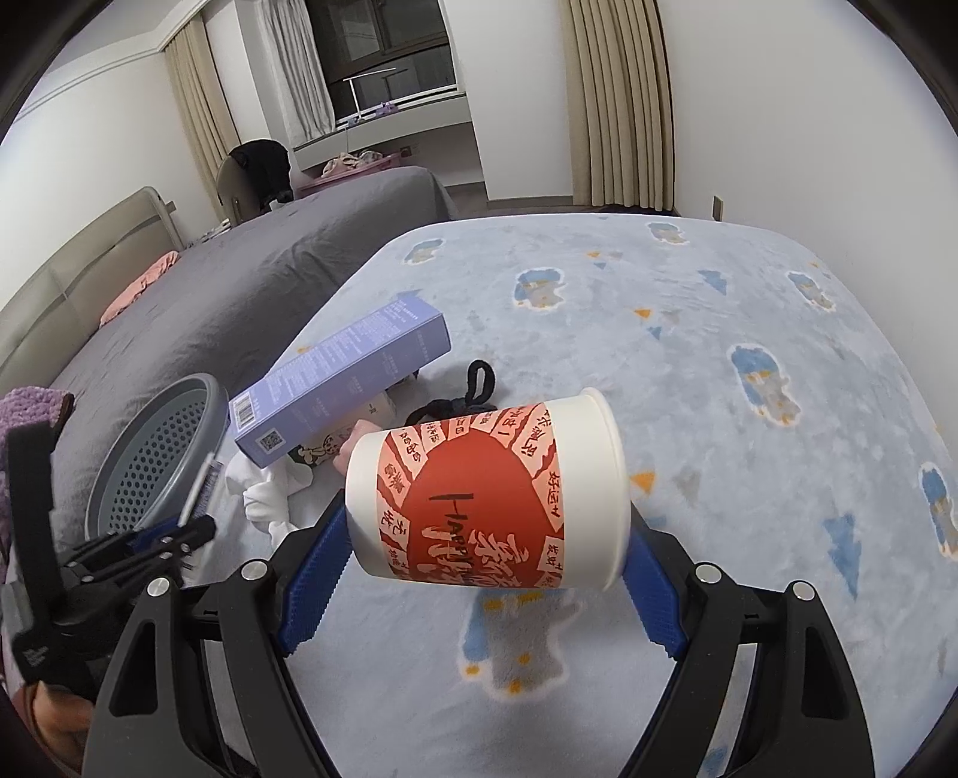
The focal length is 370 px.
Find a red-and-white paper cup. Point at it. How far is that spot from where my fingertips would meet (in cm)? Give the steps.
Where the fingertips would meet: pixel (484, 510), depth ~ 12.9 cm
Red-and-white paper cup: pixel (517, 498), depth ~ 9.3 cm
Ahead = object depth - fingertip depth = 9.3 - 12.9 = -3.6 cm
Right of the fingertips ~ 0.8 cm
Down from the fingertips ~ -1.3 cm
Distance = sqrt(ahead**2 + right**2 + down**2) = sqrt((-3.6)**2 + 0.8**2 + (-1.3)**2) = 3.9 cm
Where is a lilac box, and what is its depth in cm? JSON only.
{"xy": [344, 371], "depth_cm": 20.6}
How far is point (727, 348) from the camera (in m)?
0.251
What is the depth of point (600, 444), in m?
0.092
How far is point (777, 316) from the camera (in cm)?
26.8
